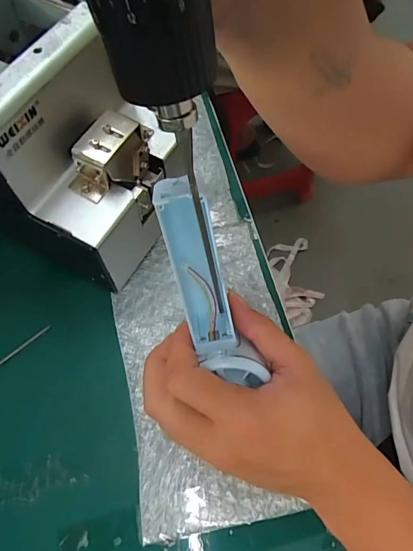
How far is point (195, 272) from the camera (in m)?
0.223
